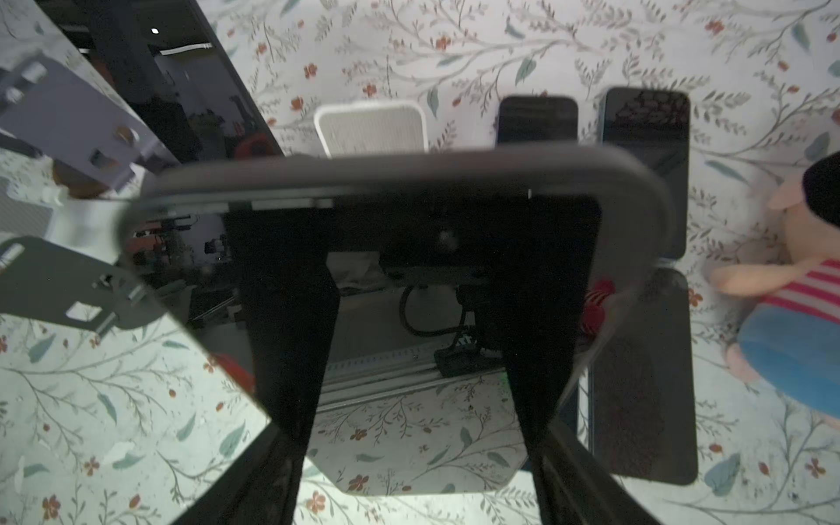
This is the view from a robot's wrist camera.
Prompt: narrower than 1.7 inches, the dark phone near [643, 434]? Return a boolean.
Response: False

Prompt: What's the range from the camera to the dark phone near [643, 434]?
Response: 21.7 centimeters, roughly.

